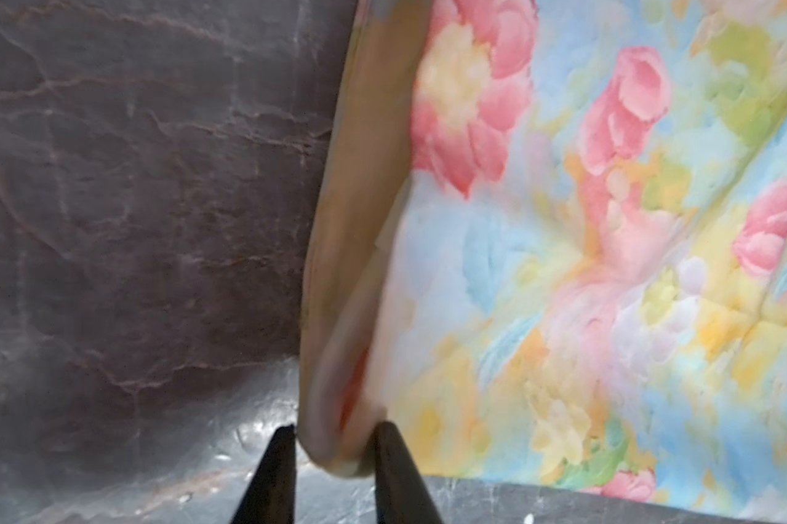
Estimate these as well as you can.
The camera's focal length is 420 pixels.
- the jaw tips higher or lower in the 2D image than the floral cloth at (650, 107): lower
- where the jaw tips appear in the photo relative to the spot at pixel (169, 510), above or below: above
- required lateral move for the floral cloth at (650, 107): right
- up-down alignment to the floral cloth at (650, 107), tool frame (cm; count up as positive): 6
